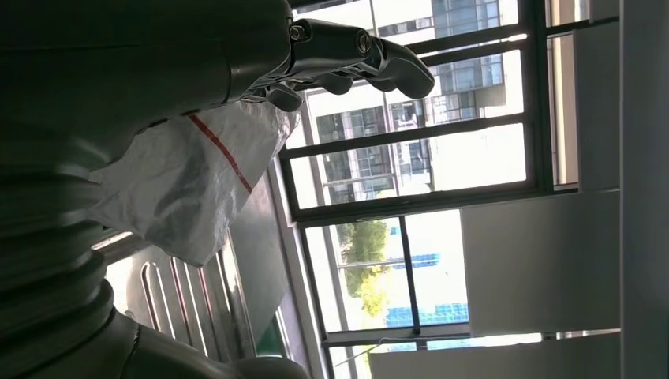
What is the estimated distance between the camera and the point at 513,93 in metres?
2.88

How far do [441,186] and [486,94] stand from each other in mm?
891

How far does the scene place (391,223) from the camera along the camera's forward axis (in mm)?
3335

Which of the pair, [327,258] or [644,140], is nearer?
[644,140]

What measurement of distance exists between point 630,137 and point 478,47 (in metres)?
1.33

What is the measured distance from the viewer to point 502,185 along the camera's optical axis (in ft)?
9.89

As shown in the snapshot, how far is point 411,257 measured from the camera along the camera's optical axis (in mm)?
3334

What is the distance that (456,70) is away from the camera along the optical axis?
9.729ft

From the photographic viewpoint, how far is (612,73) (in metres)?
2.54

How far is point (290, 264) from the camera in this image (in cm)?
342.4

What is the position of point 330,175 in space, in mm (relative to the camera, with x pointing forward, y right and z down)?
(3408, -57, -169)

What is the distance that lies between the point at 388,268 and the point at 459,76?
1.91 meters

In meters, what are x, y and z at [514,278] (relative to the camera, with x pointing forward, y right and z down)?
(2.995, 1.580, 0.760)

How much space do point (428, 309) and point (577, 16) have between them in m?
2.81

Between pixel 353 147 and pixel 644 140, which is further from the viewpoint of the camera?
pixel 353 147

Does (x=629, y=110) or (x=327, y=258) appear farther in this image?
(x=327, y=258)

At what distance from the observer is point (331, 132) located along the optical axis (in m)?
3.34

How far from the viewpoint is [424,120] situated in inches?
122.30

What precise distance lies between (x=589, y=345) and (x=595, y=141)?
67.11 inches

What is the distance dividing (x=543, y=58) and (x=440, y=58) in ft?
2.71

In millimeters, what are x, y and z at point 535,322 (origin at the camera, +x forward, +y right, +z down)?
(3001, 1770, 1158)
